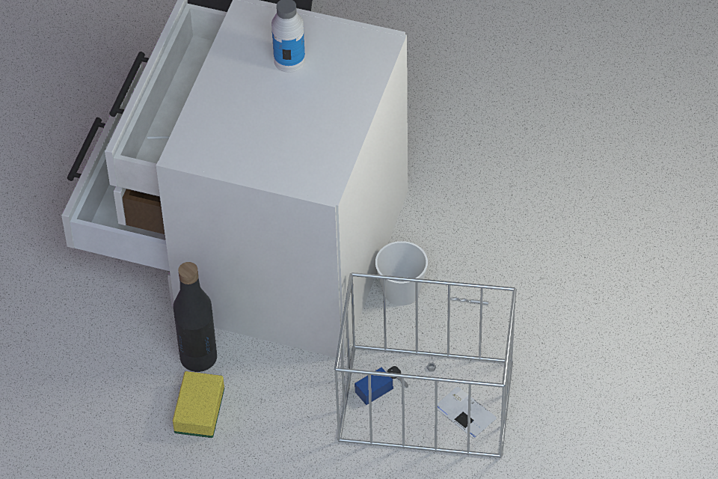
what depth is pixel 346,238 at
In meters, please. Format: JSON
Answer: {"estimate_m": 3.86}
Estimate the distance from the camera to the block at 376,386. In meters, please. Format: JSON
Answer: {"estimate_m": 3.99}
What's the distance between the sponge at 198,404 and the card at 460,412 in meters? Format: JSON
Answer: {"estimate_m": 0.41}
Depth reading at the card at 460,412 in meters? Format: JSON
Answer: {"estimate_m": 3.99}
